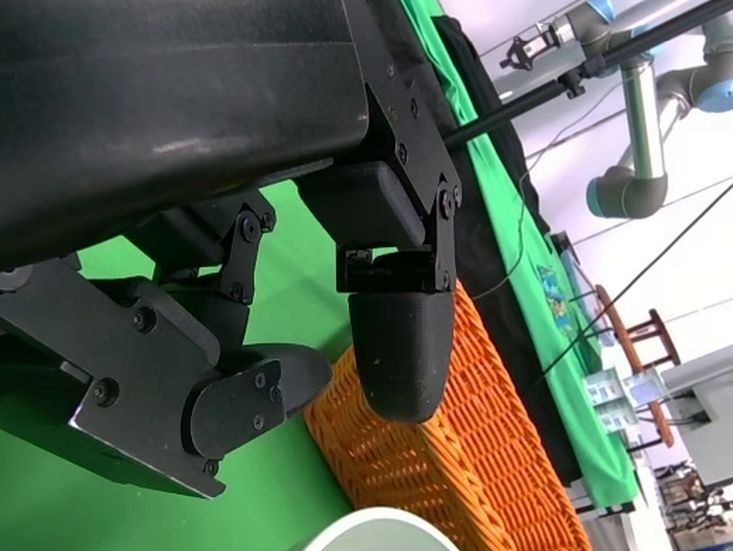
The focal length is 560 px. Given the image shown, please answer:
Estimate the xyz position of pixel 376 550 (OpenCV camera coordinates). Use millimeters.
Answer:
(3, 97, 191)

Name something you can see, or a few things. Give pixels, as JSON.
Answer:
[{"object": "basket", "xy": [485, 474]}]

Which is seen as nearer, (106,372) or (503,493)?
(106,372)

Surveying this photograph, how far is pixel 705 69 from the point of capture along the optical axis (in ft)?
4.59

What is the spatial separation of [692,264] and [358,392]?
69.17 inches

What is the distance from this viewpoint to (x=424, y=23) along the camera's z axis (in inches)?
35.53

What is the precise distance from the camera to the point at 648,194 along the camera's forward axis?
1.34 metres

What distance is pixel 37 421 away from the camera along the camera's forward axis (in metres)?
0.08

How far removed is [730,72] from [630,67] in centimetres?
32.9

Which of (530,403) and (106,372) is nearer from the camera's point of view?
(106,372)

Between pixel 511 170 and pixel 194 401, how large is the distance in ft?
3.53

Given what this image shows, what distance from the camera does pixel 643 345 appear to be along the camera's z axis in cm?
116.3

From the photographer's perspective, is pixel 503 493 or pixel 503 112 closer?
pixel 503 493

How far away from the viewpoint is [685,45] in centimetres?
146.2

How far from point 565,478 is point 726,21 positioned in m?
1.20

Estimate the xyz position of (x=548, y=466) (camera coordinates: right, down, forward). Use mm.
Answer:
(151, 158, 446)

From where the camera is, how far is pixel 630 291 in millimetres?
1789

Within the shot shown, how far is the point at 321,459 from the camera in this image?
32.2 centimetres
